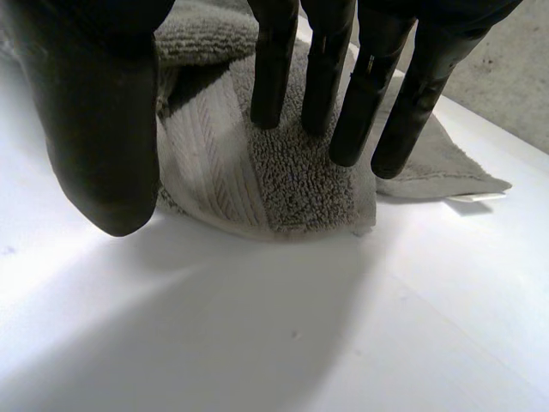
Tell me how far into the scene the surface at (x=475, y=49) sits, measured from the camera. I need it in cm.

Looks like 55.5 centimetres.

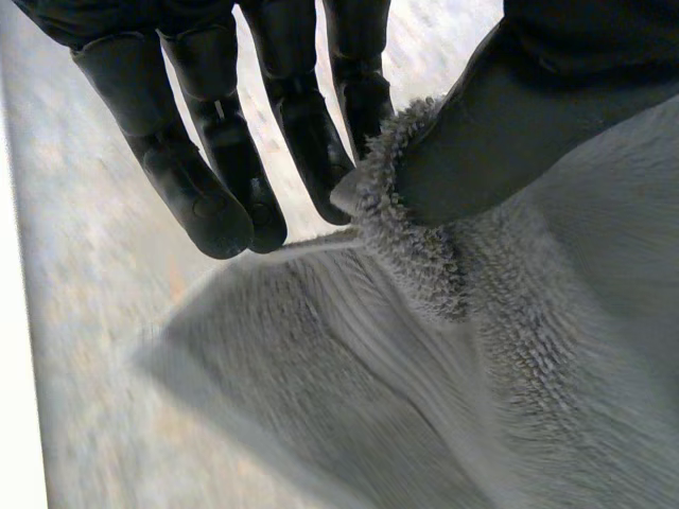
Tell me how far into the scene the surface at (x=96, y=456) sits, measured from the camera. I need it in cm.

Looks like 57.1 centimetres.

